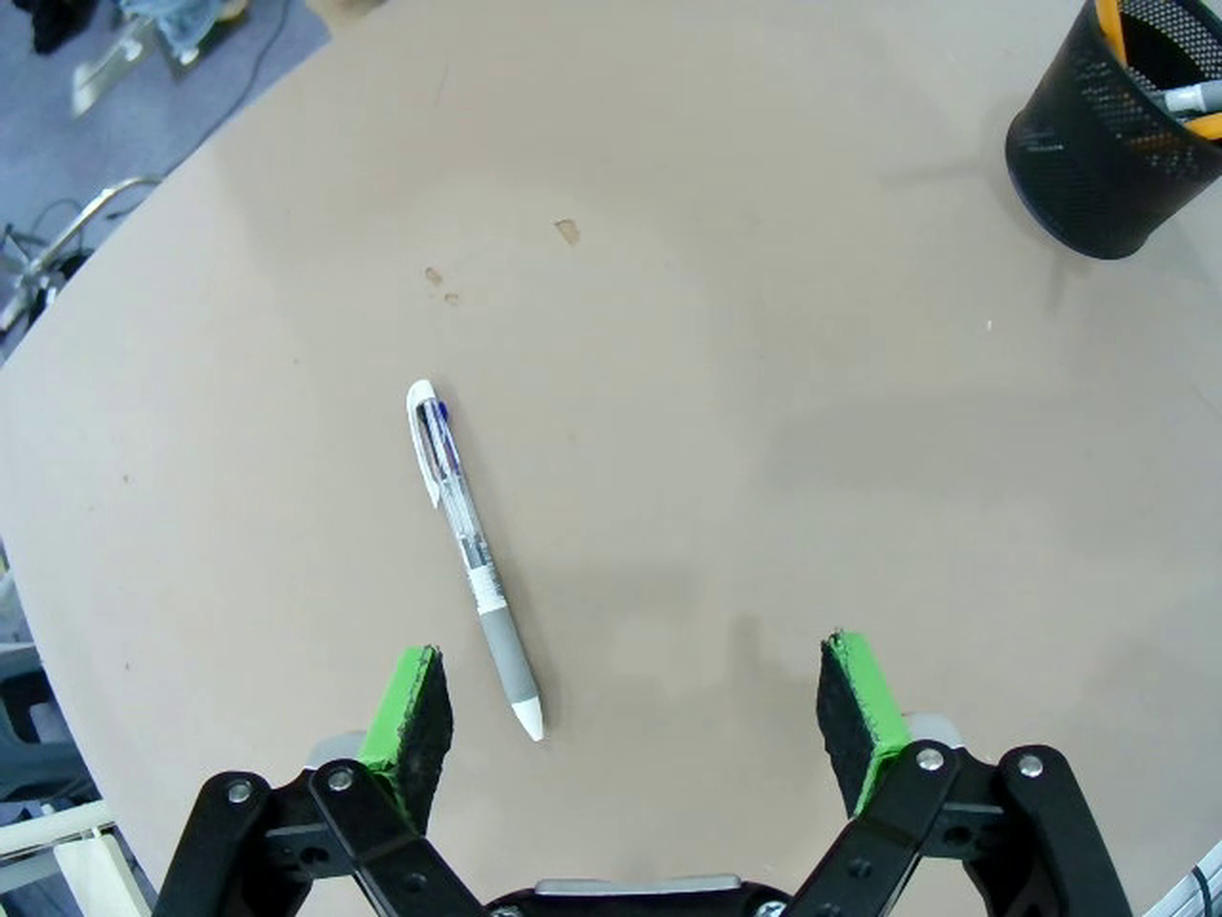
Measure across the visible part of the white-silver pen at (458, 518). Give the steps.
Physical span ≈ 14.0 cm
Edge pixels: (415, 383), (530, 737)
Span in pixels = sqrt((530 - 415)^2 + (737 - 383)^2) = 372 px
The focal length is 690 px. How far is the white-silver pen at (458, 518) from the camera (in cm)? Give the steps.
Depth = focal length * physical span / span in pixels = 690 * 14.0 / 372 = 26.0 cm
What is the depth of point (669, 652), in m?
0.240
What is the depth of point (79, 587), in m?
0.282
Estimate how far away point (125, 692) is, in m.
0.272
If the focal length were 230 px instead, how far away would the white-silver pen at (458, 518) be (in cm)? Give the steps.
Depth = focal length * physical span / span in pixels = 230 * 14.0 / 372 = 8.7 cm
